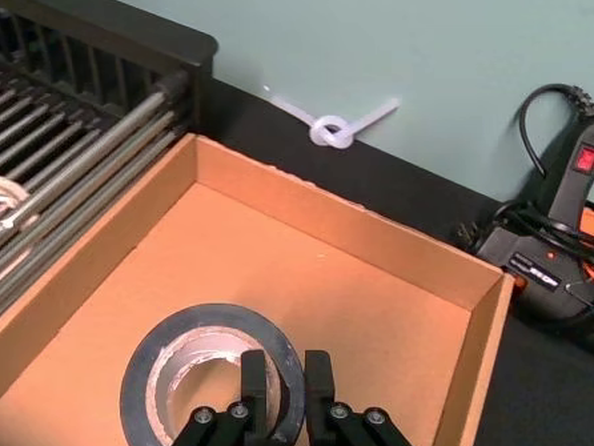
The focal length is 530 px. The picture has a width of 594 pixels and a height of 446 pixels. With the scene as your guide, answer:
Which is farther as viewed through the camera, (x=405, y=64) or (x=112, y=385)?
(x=405, y=64)

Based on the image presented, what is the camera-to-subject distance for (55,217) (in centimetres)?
23.6

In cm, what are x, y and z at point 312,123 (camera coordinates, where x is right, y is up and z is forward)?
(1.1, 7.3, 38.2)

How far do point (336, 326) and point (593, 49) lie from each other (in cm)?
19.6

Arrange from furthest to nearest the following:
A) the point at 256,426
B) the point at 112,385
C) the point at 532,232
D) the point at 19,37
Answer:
1. the point at 19,37
2. the point at 532,232
3. the point at 112,385
4. the point at 256,426

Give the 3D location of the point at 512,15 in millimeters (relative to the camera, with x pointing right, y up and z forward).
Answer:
(114, 110, 280)

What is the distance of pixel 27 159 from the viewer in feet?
1.06

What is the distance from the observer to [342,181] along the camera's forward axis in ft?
1.18

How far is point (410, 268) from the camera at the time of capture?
0.997 feet

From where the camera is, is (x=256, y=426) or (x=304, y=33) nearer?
(x=256, y=426)

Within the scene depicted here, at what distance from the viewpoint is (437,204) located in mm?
356

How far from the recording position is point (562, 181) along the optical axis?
283mm

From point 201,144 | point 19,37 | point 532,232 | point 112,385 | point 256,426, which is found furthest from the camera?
point 19,37

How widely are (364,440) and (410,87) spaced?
0.812 feet

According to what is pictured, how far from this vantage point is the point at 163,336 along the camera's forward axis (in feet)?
0.60

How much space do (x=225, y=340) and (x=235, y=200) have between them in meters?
0.16

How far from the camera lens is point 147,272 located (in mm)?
294

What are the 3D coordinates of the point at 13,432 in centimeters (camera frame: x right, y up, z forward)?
(-12.8, -9.5, 23.1)

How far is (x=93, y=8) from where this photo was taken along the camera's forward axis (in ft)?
1.01

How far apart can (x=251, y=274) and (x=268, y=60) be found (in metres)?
0.17

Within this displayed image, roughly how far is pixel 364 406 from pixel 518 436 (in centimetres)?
7.6

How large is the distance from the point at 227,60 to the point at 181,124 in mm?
119

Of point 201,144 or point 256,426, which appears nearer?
point 256,426
